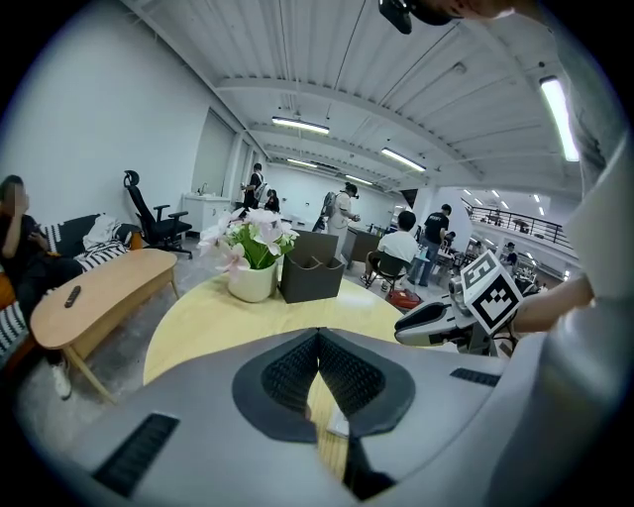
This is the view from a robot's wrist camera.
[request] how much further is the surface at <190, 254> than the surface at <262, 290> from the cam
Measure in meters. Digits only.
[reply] 1.40
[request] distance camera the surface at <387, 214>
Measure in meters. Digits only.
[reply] 5.05
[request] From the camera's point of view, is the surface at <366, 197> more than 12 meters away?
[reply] Nope.
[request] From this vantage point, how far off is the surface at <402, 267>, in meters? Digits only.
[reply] 1.66
